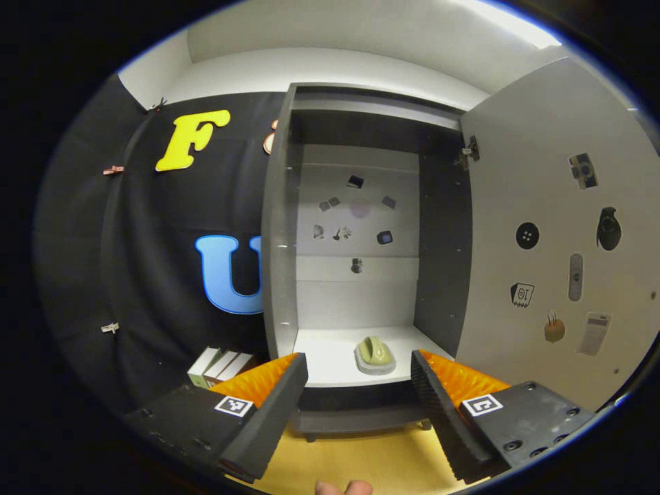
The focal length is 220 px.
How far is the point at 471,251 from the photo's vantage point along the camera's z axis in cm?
37.2

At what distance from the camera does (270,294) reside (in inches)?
12.70

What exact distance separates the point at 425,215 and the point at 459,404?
24.26 inches

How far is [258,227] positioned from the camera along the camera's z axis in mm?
743

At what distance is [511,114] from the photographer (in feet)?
0.658

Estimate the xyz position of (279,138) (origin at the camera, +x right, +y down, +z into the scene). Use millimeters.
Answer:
(-90, -206, 322)

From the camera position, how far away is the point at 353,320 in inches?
25.15

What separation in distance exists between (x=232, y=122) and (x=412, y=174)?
75.7 cm

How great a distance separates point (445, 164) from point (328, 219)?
374mm

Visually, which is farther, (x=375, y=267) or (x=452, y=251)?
(x=375, y=267)

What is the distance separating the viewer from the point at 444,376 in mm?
93

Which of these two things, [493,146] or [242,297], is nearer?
[493,146]

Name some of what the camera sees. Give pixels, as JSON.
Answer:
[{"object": "yellow wooden table", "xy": [359, 464]}, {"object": "grey cabinet", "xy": [278, 227]}]

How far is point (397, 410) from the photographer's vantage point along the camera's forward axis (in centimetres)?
39.8

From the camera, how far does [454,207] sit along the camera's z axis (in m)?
0.441

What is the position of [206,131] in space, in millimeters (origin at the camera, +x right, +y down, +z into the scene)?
(-527, -534, 680)

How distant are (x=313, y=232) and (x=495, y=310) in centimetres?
51.7

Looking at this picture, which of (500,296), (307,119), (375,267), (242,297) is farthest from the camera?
(242,297)
